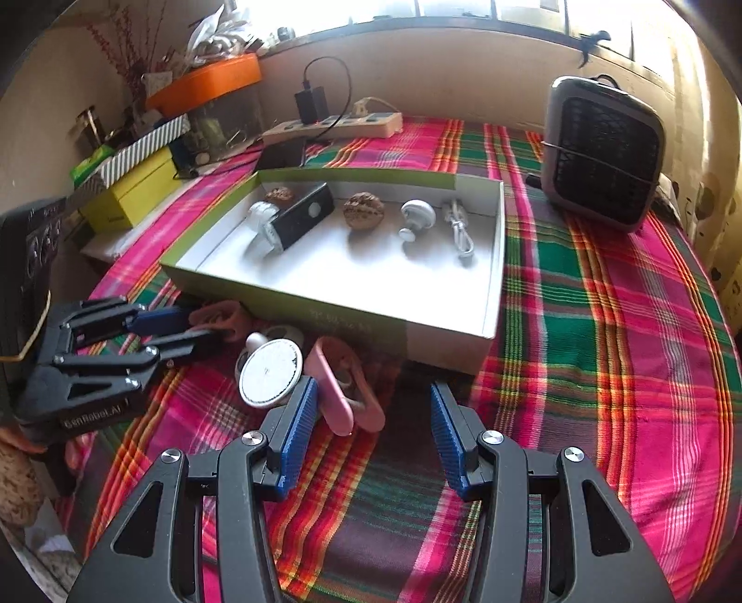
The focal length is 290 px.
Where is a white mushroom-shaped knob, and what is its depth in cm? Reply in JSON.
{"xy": [418, 214], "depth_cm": 19.7}
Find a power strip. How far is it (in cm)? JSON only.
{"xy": [377, 124], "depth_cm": 36.3}
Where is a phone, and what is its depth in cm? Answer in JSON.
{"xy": [290, 153], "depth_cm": 36.0}
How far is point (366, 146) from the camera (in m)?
0.36
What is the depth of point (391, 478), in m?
0.11
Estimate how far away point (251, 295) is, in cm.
15.7
